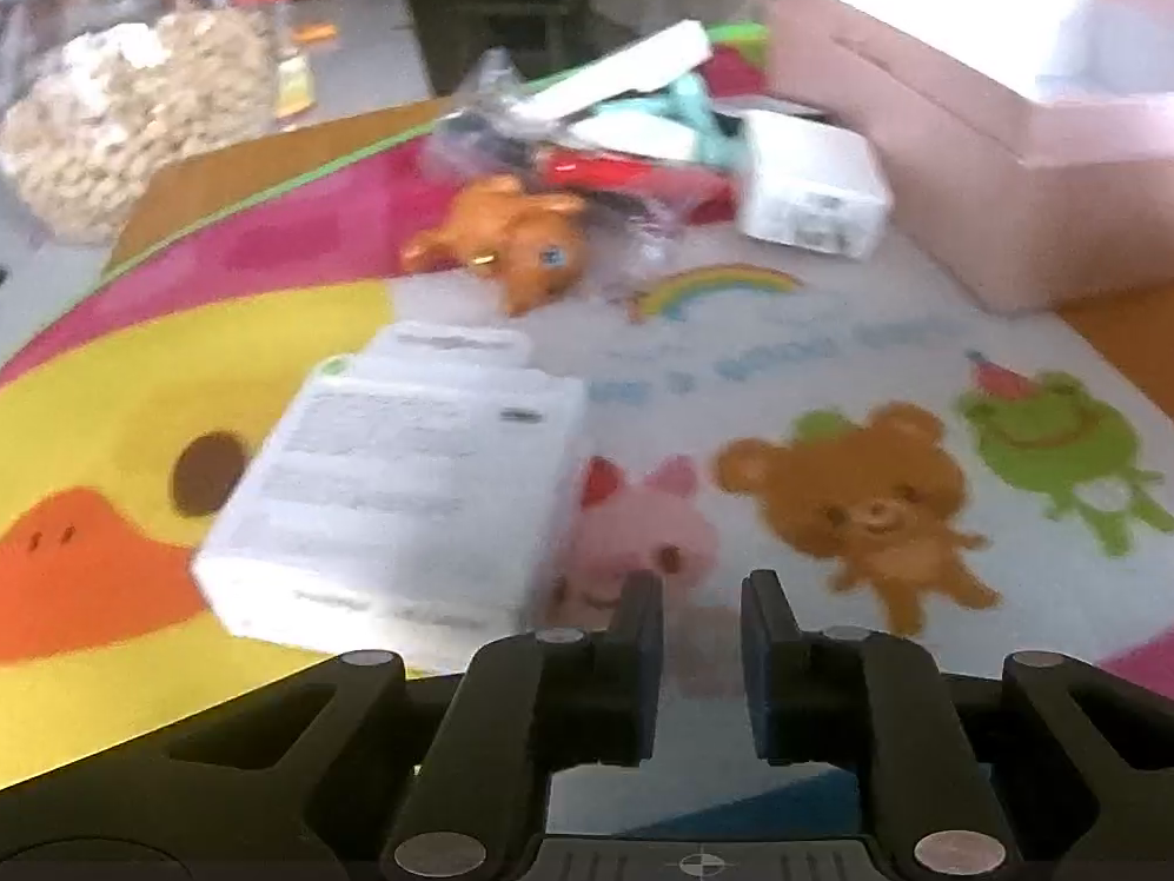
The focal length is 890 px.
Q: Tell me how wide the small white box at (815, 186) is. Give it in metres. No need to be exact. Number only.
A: 0.05
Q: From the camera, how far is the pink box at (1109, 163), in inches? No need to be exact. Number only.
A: 9
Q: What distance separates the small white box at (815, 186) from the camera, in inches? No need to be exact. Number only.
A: 11
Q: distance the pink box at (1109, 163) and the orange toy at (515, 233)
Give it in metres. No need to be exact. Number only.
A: 0.18
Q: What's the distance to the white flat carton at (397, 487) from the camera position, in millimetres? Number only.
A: 168
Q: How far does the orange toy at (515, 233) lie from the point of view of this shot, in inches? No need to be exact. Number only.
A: 10
